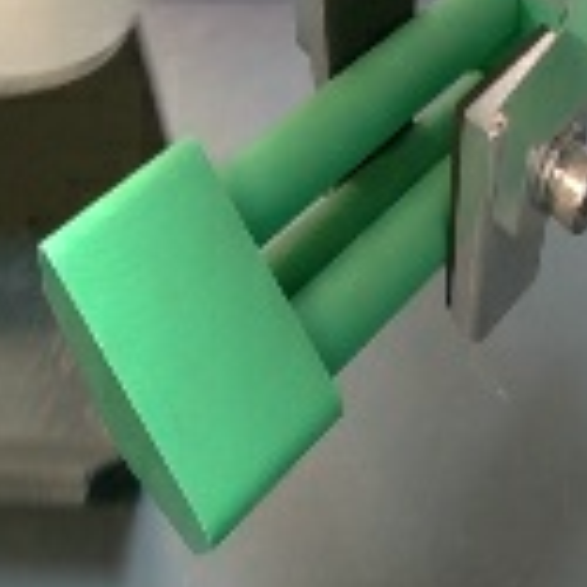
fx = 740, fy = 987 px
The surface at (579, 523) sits 21 cm from the camera.
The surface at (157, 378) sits 11 cm from the camera.
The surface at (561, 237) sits 27 cm from the camera.
